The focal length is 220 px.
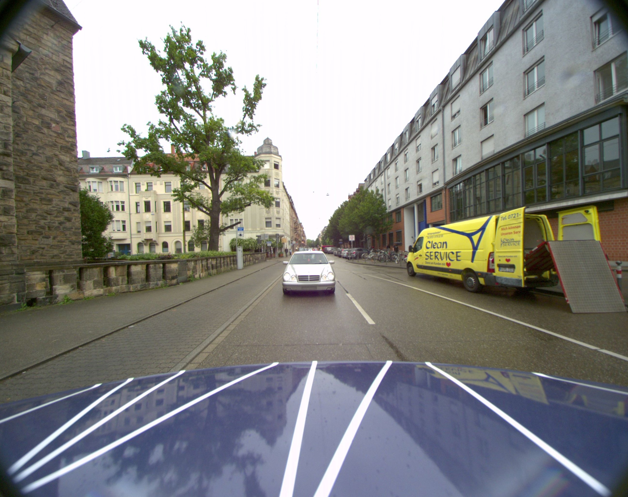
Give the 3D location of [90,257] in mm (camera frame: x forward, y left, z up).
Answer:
(12300, 12562, -347)

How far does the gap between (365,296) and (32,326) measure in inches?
329

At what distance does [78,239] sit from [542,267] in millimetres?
16087

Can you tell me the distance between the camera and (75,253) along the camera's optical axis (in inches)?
349

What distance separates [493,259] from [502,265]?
0.48 metres

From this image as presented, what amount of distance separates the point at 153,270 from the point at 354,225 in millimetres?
36204

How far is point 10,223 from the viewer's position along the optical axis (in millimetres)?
5528

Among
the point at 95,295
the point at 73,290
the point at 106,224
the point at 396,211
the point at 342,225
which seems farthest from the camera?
the point at 342,225

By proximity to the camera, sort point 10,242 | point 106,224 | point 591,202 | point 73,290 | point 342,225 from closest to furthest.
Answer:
point 10,242 < point 73,290 < point 591,202 < point 106,224 < point 342,225

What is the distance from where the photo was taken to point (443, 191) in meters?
23.4

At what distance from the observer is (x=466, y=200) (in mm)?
19008

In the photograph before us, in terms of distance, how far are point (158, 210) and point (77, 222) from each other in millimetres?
36689

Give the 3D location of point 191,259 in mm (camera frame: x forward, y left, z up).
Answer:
(11726, 6608, -470)

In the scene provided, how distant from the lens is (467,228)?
7538mm

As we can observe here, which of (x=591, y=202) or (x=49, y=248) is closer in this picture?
(x=49, y=248)

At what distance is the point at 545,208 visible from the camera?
1252 cm

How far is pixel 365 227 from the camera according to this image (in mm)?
40938

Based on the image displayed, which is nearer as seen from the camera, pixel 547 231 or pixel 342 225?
pixel 547 231

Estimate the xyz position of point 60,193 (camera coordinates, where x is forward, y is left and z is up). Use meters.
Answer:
(8.52, 9.83, 2.23)

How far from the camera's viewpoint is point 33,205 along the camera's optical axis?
25.9 feet

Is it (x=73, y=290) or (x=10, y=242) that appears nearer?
(x=10, y=242)

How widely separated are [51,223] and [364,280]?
1297 cm

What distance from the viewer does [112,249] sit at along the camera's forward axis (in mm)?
13585
